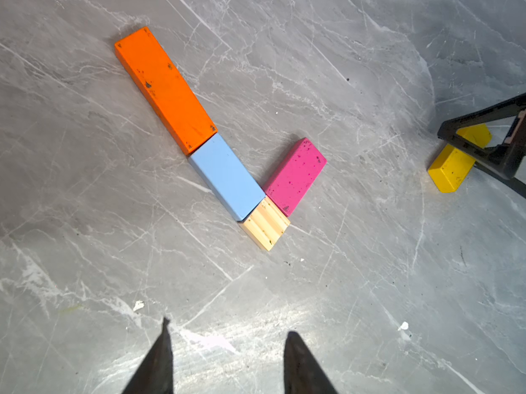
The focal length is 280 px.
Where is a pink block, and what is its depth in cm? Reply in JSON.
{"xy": [294, 175], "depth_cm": 23.3}
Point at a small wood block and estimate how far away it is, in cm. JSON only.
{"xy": [265, 223], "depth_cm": 22.1}
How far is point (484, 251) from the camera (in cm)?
31.8
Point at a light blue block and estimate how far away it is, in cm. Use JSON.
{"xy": [226, 175], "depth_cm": 21.4}
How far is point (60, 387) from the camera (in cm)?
18.1
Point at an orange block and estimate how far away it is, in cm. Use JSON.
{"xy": [166, 91], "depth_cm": 20.7}
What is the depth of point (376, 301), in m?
0.265
